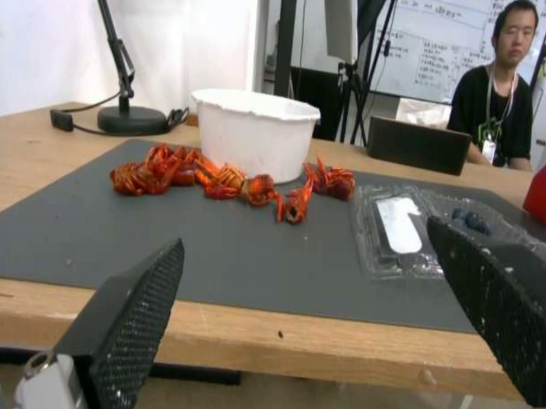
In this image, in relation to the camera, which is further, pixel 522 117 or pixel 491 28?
pixel 491 28

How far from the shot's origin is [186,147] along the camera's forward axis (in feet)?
2.01

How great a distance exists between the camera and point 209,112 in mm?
455

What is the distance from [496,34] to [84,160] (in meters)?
2.20

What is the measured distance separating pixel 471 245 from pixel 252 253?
235 millimetres

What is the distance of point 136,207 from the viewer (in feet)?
1.20

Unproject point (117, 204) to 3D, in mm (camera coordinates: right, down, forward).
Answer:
(-194, 1, 366)

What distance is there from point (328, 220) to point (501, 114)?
198.1 cm

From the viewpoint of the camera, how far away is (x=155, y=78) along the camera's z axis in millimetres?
816

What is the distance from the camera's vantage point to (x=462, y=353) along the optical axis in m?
0.22

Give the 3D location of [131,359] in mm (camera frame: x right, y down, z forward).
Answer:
(-38, 31, 77)

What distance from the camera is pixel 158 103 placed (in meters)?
0.83

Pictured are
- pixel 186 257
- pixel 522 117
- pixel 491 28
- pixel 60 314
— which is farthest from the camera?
pixel 491 28

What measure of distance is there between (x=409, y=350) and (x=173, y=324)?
0.591 feet

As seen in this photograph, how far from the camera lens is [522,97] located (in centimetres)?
177.8

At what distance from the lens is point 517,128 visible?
1.79 metres

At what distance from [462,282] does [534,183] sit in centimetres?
60.3

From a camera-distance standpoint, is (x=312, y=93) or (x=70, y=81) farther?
(x=312, y=93)

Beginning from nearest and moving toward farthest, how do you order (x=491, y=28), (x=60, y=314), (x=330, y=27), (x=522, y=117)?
(x=60, y=314) → (x=330, y=27) → (x=522, y=117) → (x=491, y=28)

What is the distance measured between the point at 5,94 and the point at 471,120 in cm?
222.7

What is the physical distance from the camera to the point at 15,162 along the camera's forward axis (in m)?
0.44

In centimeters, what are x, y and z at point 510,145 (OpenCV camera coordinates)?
(151.6, -28.5, 181.9)

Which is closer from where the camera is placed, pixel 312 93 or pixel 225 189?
pixel 225 189
